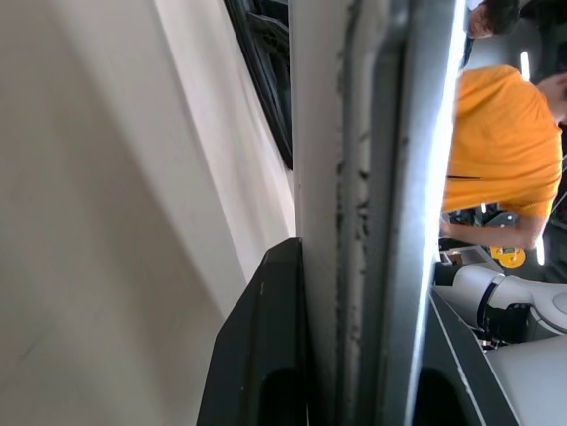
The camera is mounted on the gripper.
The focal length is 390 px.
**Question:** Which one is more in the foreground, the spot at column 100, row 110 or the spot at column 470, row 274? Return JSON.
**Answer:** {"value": "spot at column 100, row 110"}

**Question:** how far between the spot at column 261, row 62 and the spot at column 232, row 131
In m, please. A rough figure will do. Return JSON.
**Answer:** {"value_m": 0.16}

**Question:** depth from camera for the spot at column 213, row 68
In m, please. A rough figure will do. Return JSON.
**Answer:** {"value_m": 0.27}

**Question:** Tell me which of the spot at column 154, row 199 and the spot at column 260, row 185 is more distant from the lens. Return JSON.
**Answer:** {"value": "spot at column 260, row 185"}

